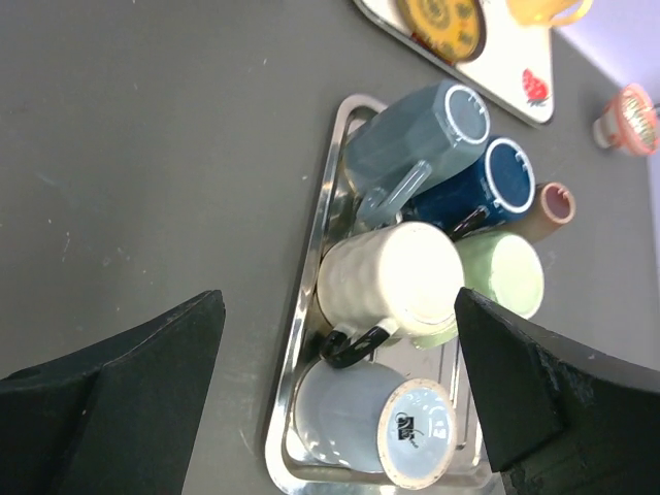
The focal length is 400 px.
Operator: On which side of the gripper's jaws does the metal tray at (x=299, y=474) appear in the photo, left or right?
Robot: left
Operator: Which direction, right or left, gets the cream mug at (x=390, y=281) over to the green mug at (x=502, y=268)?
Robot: right
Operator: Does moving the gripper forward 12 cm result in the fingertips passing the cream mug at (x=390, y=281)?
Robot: yes
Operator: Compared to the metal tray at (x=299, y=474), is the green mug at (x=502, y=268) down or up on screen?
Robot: up
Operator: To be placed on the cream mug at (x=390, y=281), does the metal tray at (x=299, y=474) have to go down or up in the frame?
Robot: up
